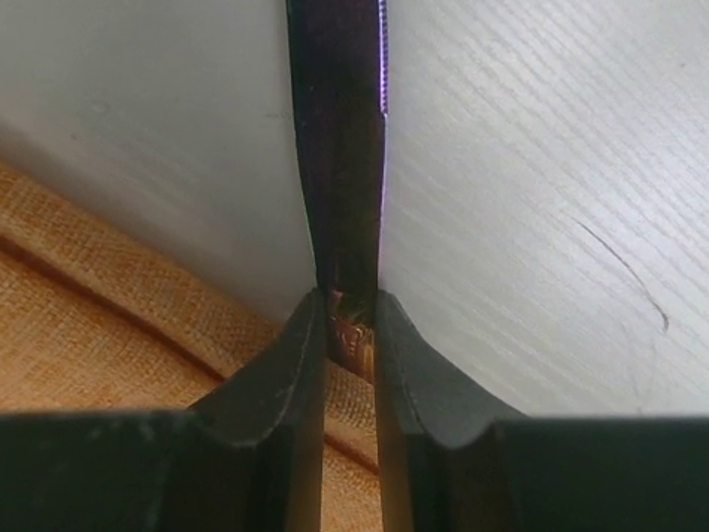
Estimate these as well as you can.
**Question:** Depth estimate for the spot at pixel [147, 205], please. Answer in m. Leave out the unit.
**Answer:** 0.139

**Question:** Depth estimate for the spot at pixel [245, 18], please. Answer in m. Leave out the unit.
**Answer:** 0.116

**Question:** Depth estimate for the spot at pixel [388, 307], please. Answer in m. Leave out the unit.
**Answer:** 0.131

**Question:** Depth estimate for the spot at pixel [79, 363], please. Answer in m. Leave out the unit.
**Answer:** 0.145

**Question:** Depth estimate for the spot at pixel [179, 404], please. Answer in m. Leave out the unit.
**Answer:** 0.156

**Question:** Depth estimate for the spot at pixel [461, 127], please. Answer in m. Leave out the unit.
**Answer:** 0.131

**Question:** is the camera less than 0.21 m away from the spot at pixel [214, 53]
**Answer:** yep

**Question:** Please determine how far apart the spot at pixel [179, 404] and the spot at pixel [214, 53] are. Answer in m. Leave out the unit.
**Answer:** 0.090

